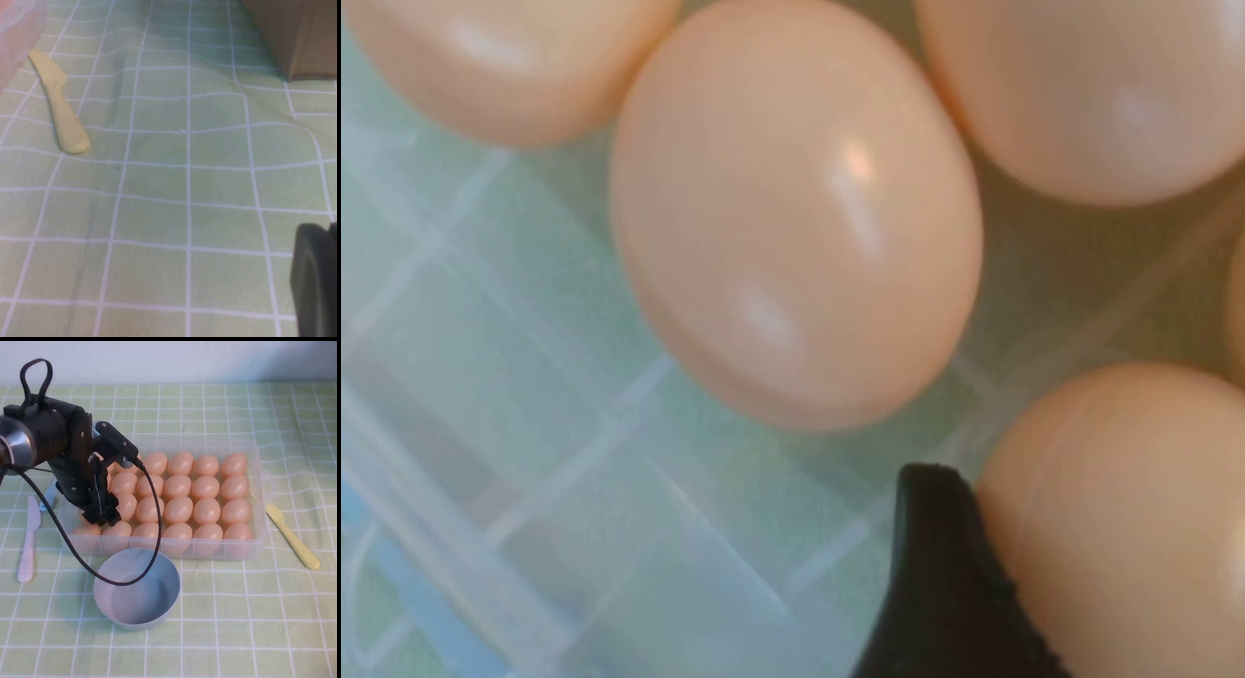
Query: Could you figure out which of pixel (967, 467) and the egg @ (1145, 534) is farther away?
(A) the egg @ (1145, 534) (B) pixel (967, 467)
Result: (B) pixel (967, 467)
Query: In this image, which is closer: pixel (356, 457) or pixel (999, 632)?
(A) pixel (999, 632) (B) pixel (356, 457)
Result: (A) pixel (999, 632)
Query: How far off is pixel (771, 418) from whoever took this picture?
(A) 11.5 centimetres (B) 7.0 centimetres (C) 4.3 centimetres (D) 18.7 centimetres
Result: (A) 11.5 centimetres
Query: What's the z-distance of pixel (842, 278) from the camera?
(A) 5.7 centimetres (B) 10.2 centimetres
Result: (B) 10.2 centimetres
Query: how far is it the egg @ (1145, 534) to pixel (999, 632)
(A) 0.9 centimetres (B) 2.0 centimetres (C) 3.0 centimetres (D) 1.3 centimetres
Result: (C) 3.0 centimetres
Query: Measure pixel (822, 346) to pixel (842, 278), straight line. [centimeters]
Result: 0.8 centimetres
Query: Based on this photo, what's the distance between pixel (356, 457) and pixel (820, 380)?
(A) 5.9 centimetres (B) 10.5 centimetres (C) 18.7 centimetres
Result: (B) 10.5 centimetres
